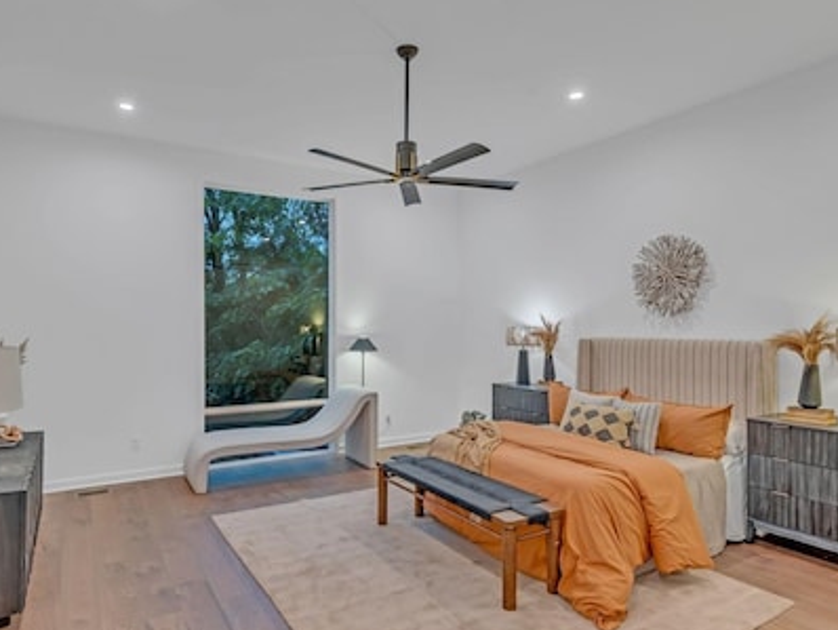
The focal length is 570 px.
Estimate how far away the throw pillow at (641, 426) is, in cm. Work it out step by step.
Opposite edges: (641, 401), (641, 451)
Actual size ≈ 36.0 cm
Apparent size = 451 − 401 = 50 px
Depth = focal length × actual size / apparent size = 570 × 36.0 / 50 = 410.4 cm
